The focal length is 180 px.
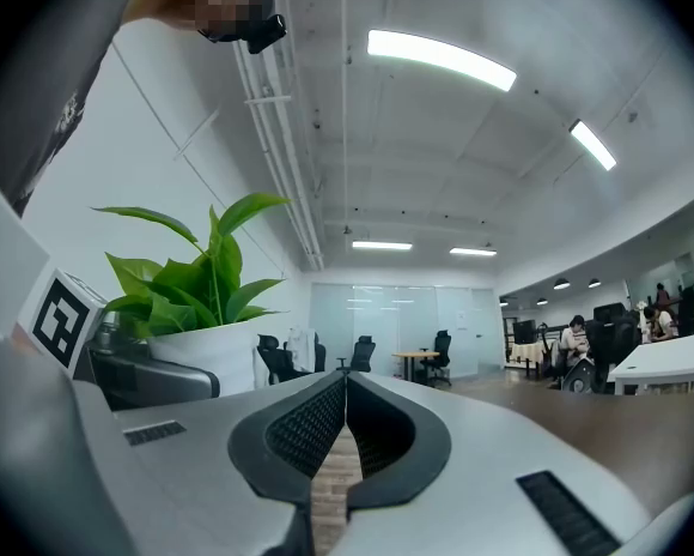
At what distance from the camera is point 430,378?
3505mm

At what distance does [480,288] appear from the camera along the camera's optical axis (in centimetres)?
442.8

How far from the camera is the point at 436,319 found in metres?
4.197

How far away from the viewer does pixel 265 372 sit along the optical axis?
2211 mm

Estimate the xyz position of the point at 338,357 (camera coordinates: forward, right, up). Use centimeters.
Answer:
(389.1, -20.8, -180.9)

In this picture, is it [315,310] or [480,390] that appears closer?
[480,390]

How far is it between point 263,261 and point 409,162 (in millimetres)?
2756

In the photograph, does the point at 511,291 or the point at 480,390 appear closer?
the point at 480,390

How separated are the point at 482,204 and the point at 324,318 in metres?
4.402

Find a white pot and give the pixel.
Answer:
(215, 348)

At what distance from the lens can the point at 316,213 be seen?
128.55 inches

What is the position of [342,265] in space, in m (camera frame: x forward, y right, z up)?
(4.680, -0.111, 0.328)

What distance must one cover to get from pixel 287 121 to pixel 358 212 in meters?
2.837

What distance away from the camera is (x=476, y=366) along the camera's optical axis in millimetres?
3752

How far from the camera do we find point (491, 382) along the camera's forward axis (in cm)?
296.6

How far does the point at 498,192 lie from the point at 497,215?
84.2 centimetres

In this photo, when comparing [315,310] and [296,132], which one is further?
[315,310]

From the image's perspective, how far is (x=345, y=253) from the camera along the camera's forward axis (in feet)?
15.686
